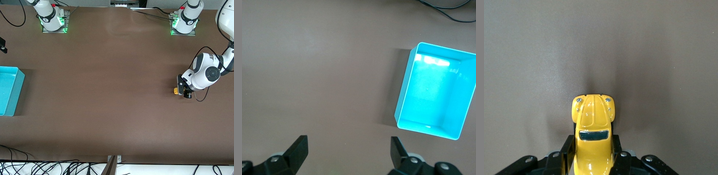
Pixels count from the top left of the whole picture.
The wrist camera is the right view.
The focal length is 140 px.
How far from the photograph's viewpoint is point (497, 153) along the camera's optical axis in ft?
0.525

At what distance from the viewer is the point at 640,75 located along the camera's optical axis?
16.7 centimetres

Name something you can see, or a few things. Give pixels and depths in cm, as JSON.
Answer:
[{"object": "car", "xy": [593, 135], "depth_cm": 13.5}]

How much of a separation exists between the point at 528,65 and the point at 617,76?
0.328ft

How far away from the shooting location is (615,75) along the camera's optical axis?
0.541ft

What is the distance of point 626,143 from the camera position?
17.2cm

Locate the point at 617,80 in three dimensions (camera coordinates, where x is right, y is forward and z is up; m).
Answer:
(0.018, 0.166, 0.010)

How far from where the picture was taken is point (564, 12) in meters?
0.155

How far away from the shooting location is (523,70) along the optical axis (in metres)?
0.156

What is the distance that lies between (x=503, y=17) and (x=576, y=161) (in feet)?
0.552

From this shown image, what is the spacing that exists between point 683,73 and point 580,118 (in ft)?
0.439

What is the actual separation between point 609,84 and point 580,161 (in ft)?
0.281

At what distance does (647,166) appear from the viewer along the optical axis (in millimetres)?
100

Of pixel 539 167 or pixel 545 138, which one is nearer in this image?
pixel 539 167

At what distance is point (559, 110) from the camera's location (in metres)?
0.162

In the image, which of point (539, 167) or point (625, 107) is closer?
point (539, 167)

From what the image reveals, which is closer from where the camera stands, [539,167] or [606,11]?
[539,167]

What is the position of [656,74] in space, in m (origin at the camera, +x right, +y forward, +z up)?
(0.065, 0.169, 0.018)
